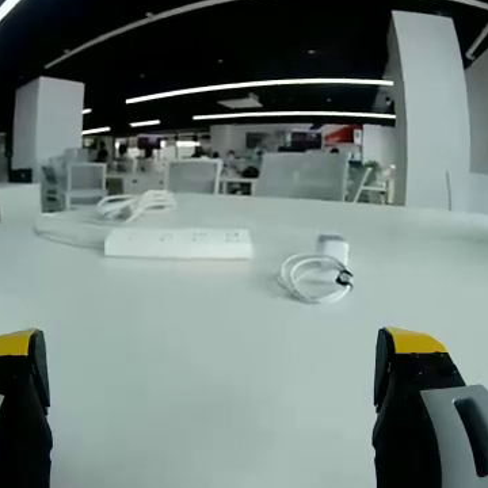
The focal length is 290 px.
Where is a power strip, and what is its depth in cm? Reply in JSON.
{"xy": [126, 241], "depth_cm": 38.9}
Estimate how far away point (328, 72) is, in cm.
392.5
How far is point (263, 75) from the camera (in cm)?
440.9
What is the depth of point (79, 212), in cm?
74.2
